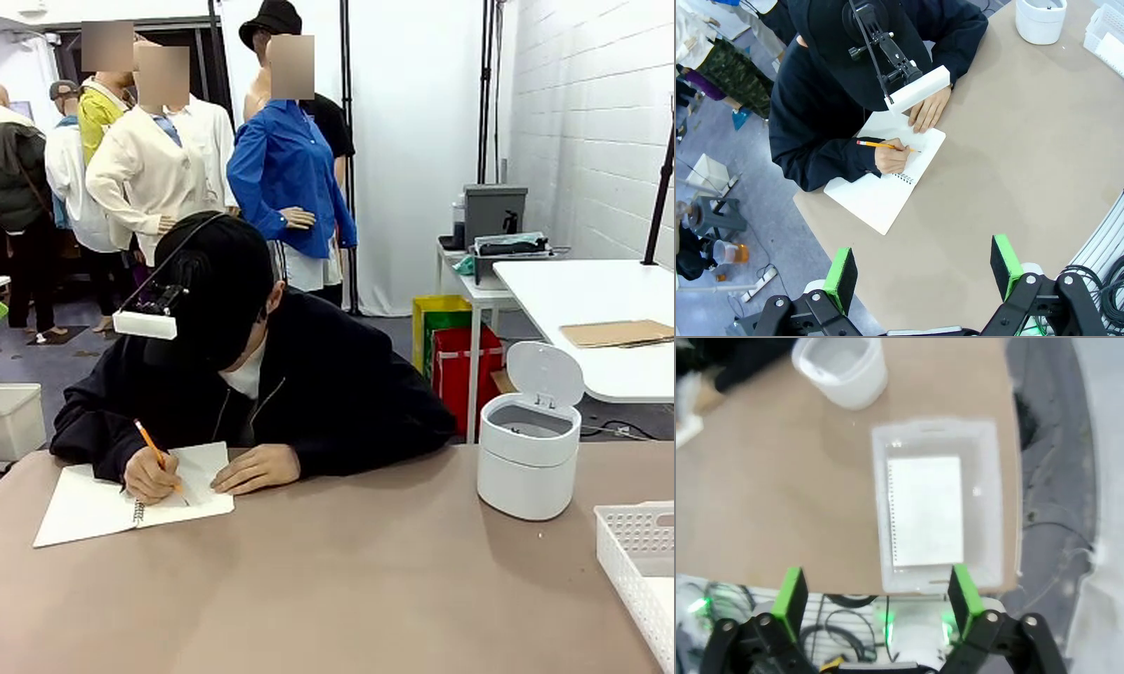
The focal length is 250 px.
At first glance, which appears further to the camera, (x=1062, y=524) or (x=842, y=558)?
(x=1062, y=524)

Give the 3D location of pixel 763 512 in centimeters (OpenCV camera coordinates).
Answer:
(-30.4, -0.1, 51.2)

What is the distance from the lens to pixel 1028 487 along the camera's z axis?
132.5cm

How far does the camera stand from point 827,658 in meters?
0.682

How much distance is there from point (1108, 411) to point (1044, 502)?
2.380 feet

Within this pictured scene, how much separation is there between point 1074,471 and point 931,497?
1.319 m

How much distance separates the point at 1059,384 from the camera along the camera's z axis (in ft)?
4.170

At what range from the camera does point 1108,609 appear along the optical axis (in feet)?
3.338

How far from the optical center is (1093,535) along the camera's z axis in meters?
1.317

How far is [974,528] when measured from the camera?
493 millimetres

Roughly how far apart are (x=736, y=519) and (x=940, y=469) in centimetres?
47.9

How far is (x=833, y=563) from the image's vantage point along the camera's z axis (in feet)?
1.684

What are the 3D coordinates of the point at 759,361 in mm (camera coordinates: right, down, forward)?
(-319, -341, 439)

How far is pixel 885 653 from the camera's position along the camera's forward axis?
0.649m

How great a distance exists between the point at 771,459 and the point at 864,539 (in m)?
0.273

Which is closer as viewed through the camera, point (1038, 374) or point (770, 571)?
point (770, 571)

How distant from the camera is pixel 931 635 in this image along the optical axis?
56.2 centimetres

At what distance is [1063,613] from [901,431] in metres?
1.667

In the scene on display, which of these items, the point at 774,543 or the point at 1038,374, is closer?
the point at 774,543

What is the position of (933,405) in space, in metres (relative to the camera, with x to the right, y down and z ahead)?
(0.066, -0.216, 0.480)

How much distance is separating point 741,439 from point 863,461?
31.0cm
